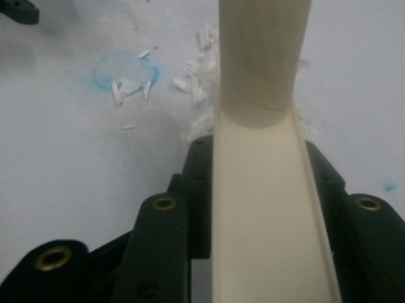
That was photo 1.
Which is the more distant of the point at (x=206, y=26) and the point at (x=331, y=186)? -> The point at (x=206, y=26)
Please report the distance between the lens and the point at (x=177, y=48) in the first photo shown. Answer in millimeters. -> 242 millimetres
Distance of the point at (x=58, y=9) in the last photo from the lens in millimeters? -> 258 millimetres
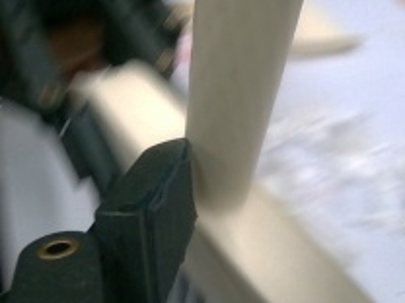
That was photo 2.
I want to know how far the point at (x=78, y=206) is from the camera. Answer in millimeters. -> 290 millimetres
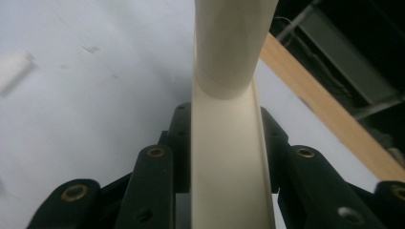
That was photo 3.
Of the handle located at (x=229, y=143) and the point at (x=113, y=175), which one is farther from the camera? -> The point at (x=113, y=175)
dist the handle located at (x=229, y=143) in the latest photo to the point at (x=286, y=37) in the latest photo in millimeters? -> 1502 millimetres
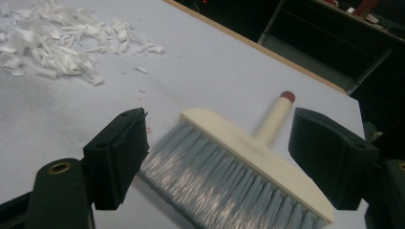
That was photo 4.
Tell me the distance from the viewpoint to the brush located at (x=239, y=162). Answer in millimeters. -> 191 millimetres
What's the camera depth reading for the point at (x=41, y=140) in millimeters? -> 164 millimetres
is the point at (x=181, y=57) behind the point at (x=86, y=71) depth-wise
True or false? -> True
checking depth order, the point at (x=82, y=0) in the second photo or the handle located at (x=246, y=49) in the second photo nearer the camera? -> The handle located at (x=246, y=49) in the second photo
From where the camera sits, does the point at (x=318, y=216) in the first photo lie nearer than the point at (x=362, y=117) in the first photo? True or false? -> True
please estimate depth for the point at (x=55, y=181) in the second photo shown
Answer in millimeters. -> 305 millimetres
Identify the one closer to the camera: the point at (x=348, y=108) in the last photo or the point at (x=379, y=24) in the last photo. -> The point at (x=348, y=108) in the last photo
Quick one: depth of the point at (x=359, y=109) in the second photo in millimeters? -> 381 millimetres
